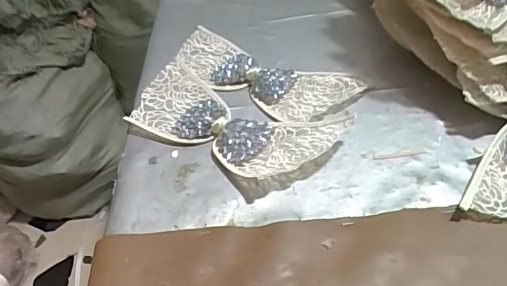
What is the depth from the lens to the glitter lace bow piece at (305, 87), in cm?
45.3
